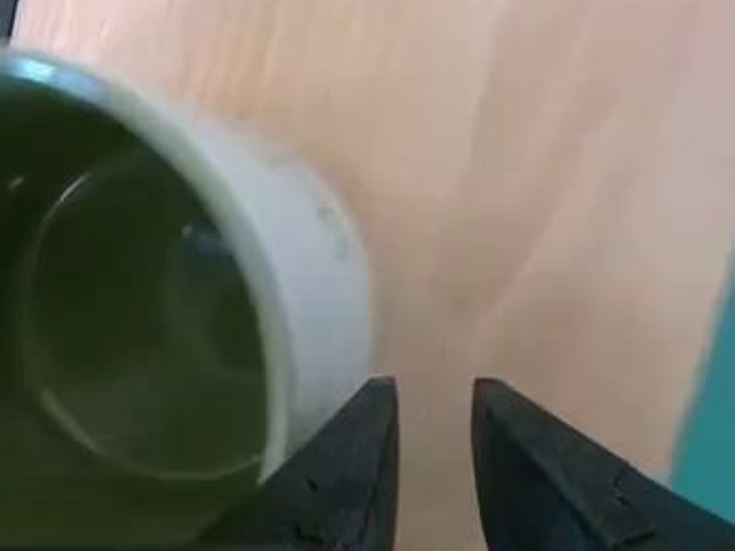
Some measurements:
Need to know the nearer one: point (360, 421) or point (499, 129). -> point (360, 421)
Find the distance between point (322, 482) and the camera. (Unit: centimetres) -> 6.9
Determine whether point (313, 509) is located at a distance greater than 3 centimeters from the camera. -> Yes.
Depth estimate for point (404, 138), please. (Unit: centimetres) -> 17.4
